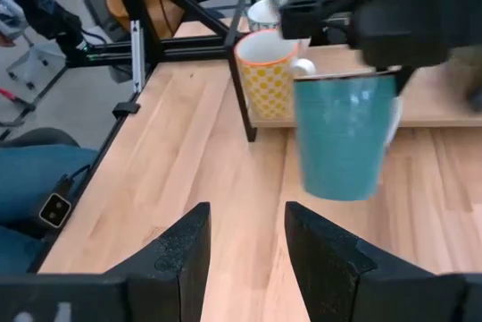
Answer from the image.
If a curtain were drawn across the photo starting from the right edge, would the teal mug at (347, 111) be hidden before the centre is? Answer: Yes.
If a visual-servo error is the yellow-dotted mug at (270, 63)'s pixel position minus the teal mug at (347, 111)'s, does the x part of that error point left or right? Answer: Left.
